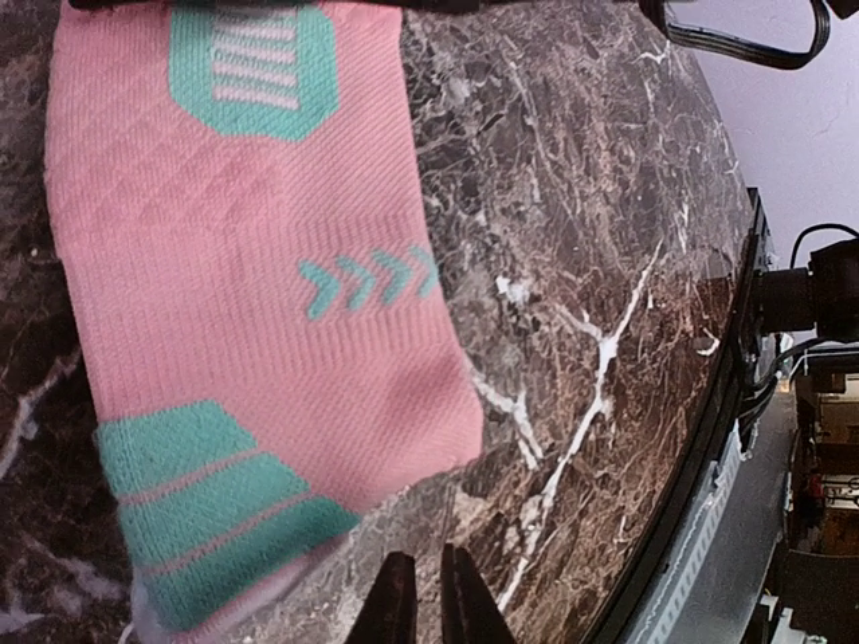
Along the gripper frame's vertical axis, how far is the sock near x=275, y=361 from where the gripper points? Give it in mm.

Up 41 millimeters.

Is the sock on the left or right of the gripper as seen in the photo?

Left.

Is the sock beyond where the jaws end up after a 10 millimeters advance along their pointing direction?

Yep.

